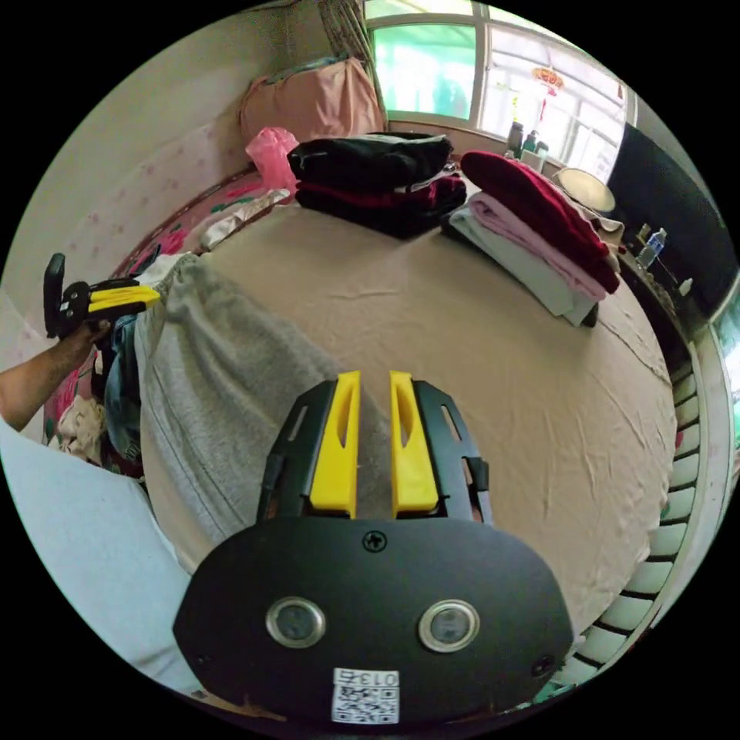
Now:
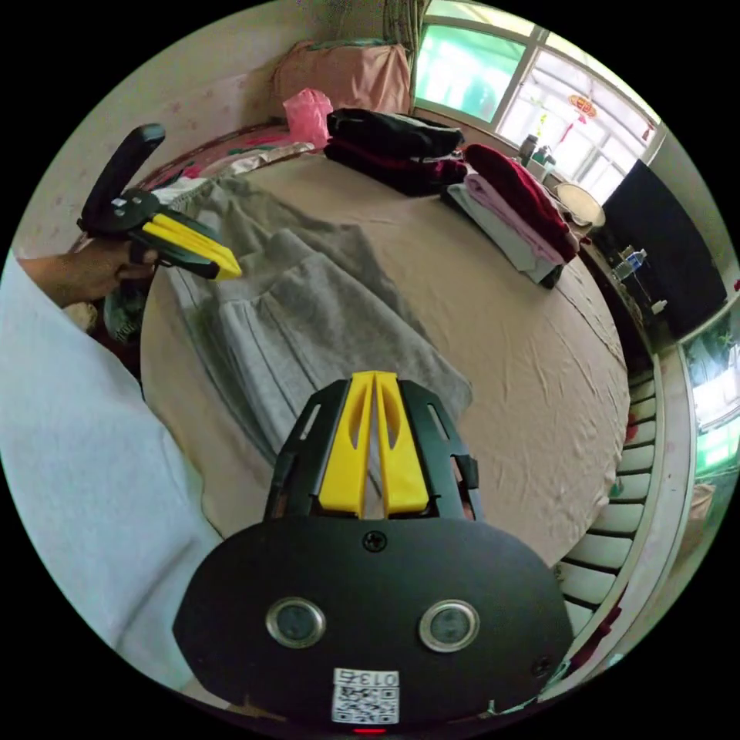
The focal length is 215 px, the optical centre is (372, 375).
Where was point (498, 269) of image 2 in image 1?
[531, 323]
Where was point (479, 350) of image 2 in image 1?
[515, 466]
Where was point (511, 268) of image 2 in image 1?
[545, 314]
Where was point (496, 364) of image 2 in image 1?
[536, 477]
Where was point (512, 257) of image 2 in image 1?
[545, 298]
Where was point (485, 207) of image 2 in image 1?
[500, 236]
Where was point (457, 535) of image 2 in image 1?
on the gripper
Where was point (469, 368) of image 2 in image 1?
[503, 496]
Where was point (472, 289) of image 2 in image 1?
[503, 373]
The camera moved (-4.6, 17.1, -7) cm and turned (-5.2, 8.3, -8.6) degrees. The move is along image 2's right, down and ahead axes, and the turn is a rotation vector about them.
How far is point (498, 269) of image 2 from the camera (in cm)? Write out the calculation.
Same point in image 1: (531, 323)
Lens distortion: too large to triangulate
Depth ≈ 43.4 cm
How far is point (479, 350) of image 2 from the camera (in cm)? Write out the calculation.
Same point in image 1: (515, 466)
Lens distortion: too large to triangulate
Depth ≈ 34.8 cm
